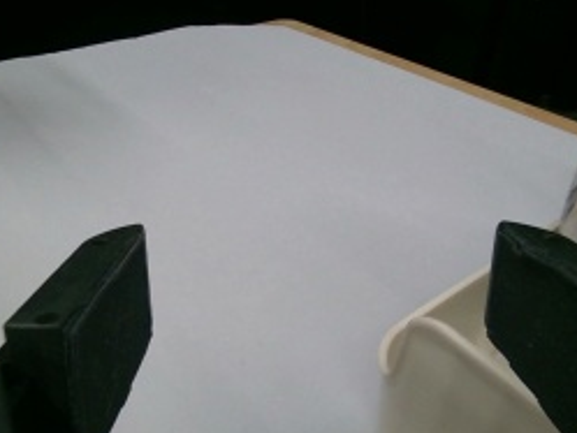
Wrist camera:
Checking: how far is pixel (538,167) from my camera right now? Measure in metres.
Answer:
about 0.391 m
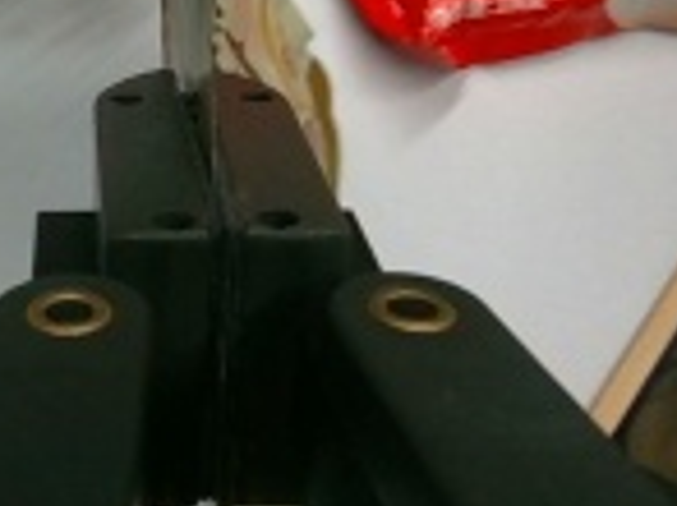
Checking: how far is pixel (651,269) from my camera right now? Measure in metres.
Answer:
about 0.297 m
